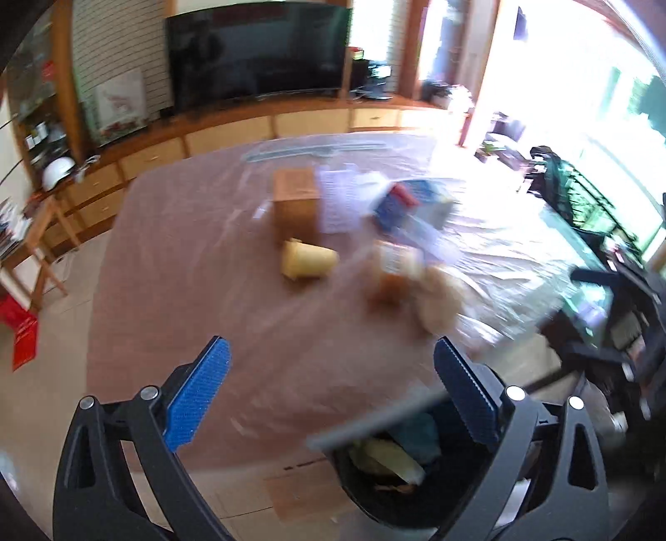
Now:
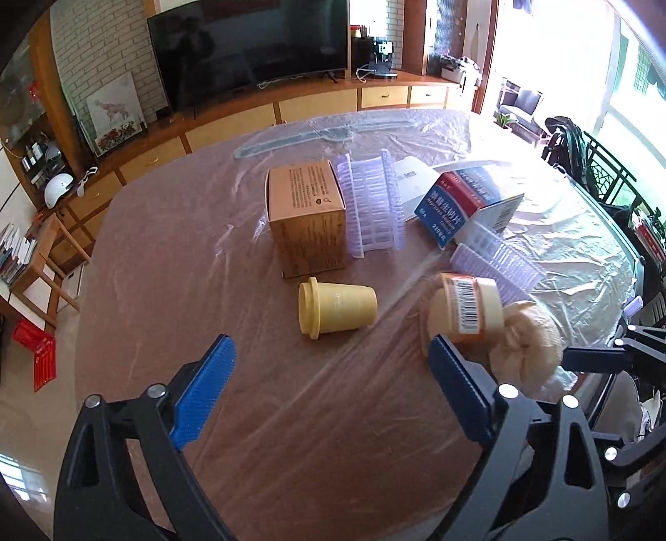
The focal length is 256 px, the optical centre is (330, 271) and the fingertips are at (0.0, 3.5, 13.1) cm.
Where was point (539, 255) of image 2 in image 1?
[475, 248]
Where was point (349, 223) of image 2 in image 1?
[324, 210]
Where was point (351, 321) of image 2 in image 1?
[319, 268]
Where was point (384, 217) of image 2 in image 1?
[349, 210]
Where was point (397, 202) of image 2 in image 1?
[360, 201]
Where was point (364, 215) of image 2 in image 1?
[335, 207]
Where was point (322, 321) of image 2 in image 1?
[300, 266]
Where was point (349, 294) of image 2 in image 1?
[319, 252]
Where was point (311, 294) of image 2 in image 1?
[293, 247]
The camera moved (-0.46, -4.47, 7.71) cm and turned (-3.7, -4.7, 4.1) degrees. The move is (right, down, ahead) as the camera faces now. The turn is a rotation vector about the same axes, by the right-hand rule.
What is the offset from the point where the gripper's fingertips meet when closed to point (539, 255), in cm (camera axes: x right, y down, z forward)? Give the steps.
Same point in image 1: (475, 248)
Lens distortion: too large to triangulate
Depth ≈ 18.9 cm
Right of the camera ≈ 20.5 cm
Down from the camera ≈ -1.6 cm
From the fingertips = (right, down, depth) - fingertips = (20.5, -1.6, 18.9) - (0.0, 3.5, 13.1) = (20.5, -5.1, 5.8) cm
Would closing now pinch that exact spot? no
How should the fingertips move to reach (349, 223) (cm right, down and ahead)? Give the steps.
Same point in image 1: (324, 210)
Lens distortion: small
Without the rotation = (324, 210) rotated by (3.7, 4.7, -4.1) degrees = (340, 192)
Parallax in y = 192 - 223 = -31 px
Pixels from centre = 192 - 271 = -79 px
Depth = (focal length · move down - pixels from centre · move ahead) / parallax = (256 · (-4.47) - (-79) · 7.71) / (-31) = (-1144.32 - (-609.09)) / (-31) = -535.23 / (-31) = 17.3 cm
Right of the camera = (x - centre x) · depth / focal length = (349 - 330) · 17.3 / 256 = 1.3 cm
Down from the camera = (y - centre y) · depth / focal length = (223 - 271) · 17.3 / 256 = -3.2 cm
From the fingertips = (right, down, depth) - fingertips = (1.3, -3.2, 17.3) - (0.0, 3.5, 13.1) = (1.3, -6.7, 4.2) cm
Would closing now pinch that exact spot? no
